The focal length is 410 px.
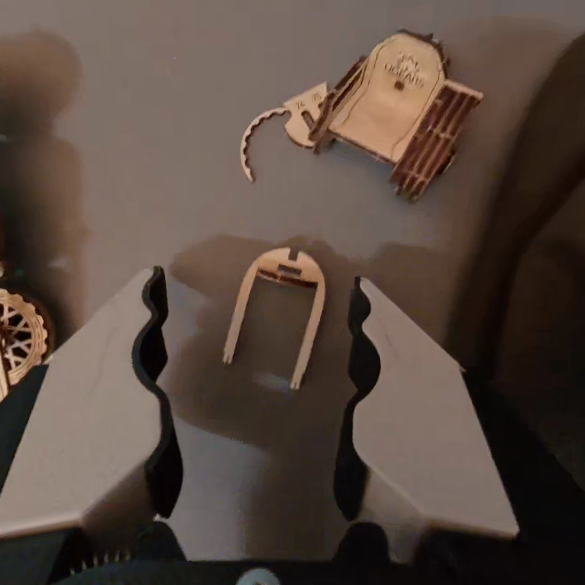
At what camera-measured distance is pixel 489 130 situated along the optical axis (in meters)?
0.180

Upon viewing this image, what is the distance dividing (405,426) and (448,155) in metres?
0.108

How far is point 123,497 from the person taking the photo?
6.2cm

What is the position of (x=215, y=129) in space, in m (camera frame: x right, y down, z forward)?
(-0.032, -0.064, 0.166)

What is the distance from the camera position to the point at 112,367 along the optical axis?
0.087m

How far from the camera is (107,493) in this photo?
0.061 meters

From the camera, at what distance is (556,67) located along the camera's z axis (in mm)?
187

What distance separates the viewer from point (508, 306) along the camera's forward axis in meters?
0.163

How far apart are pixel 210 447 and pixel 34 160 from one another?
129mm

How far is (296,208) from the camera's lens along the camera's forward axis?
166mm

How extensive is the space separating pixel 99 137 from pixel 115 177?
1.7 centimetres

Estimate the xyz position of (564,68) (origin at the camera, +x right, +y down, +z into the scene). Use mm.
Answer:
(112, -92, 185)

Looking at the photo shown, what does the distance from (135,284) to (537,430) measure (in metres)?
0.140

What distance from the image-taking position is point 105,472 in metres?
0.065

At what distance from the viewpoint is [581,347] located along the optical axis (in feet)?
0.458

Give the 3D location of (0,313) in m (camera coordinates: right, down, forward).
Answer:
(-0.099, 0.007, 0.132)
